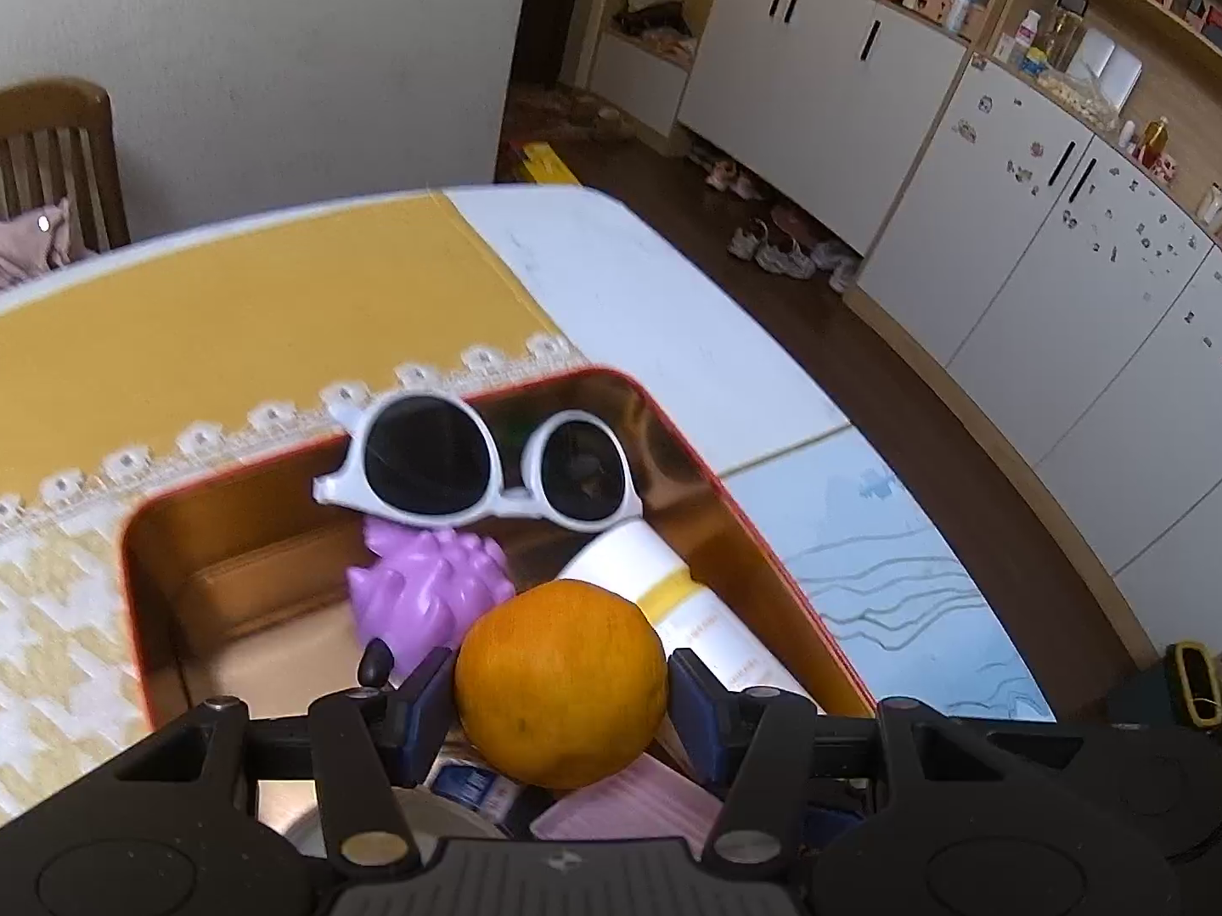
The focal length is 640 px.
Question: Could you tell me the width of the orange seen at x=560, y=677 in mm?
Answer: 48 mm

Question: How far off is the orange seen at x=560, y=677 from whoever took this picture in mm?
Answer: 129 mm

